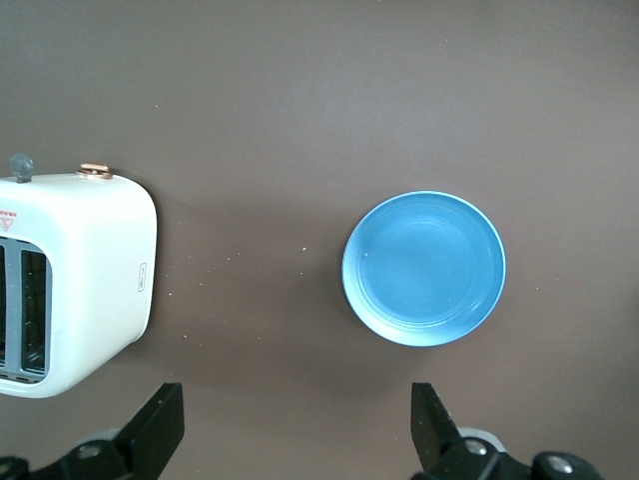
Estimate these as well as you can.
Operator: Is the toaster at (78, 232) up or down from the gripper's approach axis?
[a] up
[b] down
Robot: a
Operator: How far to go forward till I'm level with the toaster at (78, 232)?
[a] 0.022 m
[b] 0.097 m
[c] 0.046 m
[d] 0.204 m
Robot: d
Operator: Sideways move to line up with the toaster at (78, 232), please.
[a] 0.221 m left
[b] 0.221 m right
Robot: a
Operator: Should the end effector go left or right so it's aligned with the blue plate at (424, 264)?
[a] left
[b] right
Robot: b
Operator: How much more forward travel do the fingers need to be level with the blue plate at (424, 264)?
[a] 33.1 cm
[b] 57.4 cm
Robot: a
